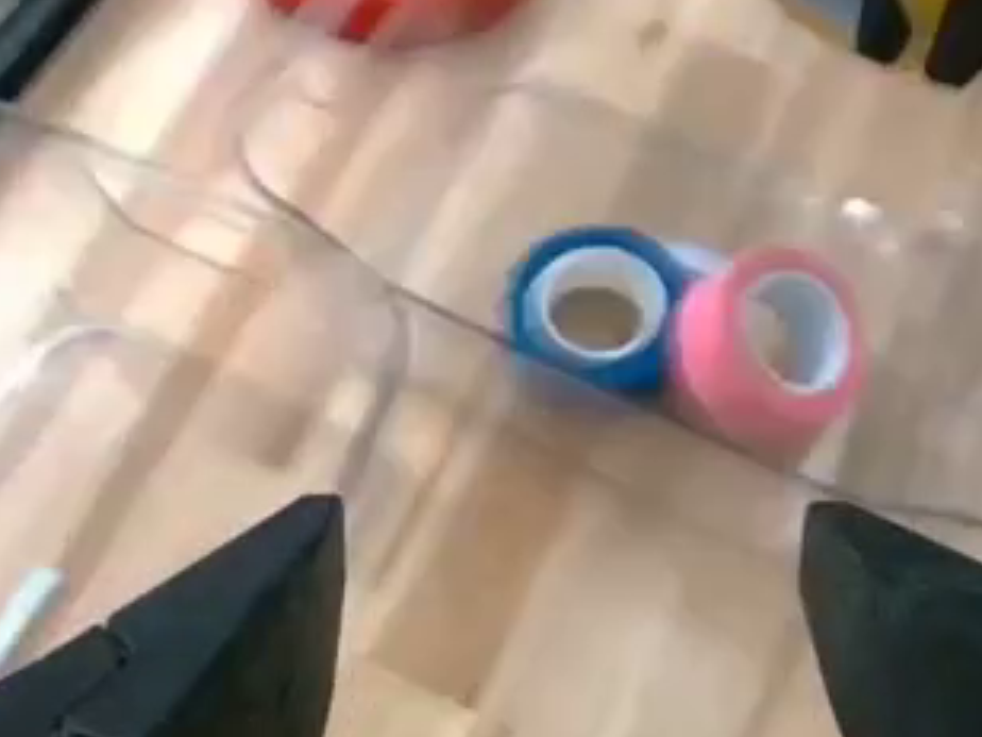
(1) Width across the blue tape roll near column 610, row 260, please. Give it in mm. Roughly is fine. Return JSON.
Solution: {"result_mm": 58}
